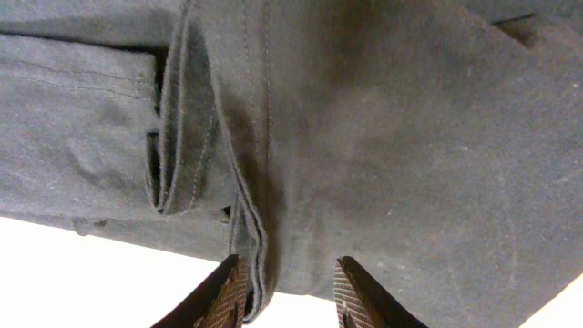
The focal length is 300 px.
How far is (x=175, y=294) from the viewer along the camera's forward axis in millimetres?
238

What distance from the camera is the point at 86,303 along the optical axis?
0.262m

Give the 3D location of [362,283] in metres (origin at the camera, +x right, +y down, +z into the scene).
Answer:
(0.018, 0.029, 0.072)

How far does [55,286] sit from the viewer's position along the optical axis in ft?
0.837

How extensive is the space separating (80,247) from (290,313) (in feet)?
0.552

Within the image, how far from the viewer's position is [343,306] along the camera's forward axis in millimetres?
83

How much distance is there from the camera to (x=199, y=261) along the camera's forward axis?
21.0 centimetres

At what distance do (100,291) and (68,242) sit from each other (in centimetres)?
5.6

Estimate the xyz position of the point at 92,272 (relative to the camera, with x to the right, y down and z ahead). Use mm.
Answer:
(-160, 90, 238)

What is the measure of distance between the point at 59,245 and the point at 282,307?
0.585 feet

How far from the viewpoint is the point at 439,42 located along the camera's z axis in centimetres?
9.6

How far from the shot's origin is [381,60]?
0.100 meters

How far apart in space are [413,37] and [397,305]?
0.081 metres

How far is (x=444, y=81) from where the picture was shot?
103 mm

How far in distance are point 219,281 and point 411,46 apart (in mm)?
92

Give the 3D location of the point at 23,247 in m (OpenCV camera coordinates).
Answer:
(-0.210, 0.067, 0.232)

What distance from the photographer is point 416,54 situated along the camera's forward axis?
0.322 ft

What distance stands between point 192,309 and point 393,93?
91 mm
